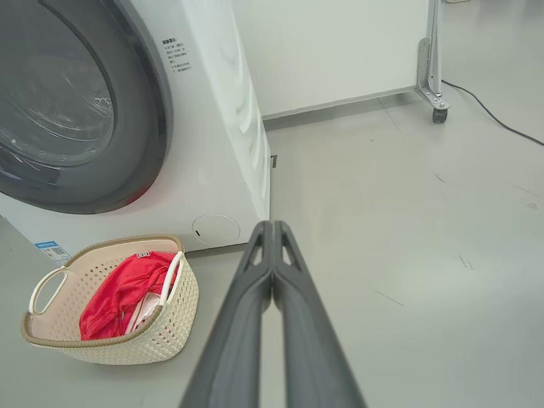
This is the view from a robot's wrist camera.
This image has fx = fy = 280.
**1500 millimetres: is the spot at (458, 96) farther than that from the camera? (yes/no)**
No.

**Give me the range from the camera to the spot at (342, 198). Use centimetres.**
72.4 centimetres.

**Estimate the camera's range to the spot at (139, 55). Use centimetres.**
34.8 centimetres.

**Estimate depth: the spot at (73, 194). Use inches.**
19.4 inches.

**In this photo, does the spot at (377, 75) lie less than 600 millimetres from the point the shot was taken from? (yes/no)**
No.

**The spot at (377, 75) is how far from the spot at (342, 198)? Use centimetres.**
52.1 centimetres.

